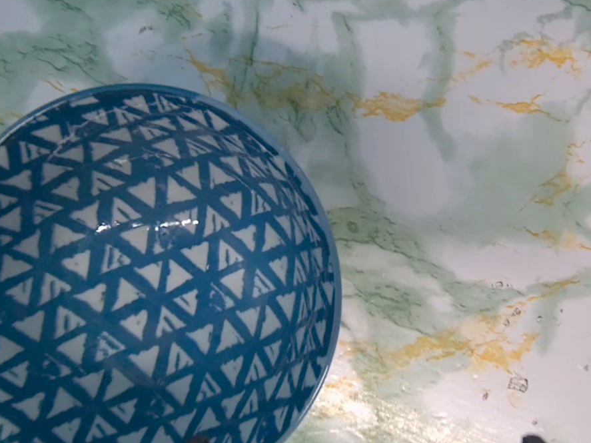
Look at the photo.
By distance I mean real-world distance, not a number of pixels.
**Question:** what is distance between pixel [150, 339] and pixel [368, 71]
**Answer:** That's roughly 0.134 metres.

**Question:** Give me the range from the camera to the blue-latticed bowl @ [124, 282].
**Answer:** 0.187 metres.

**Question:** depth of pixel [128, 435]
**Answer:** 0.163 metres, roughly.

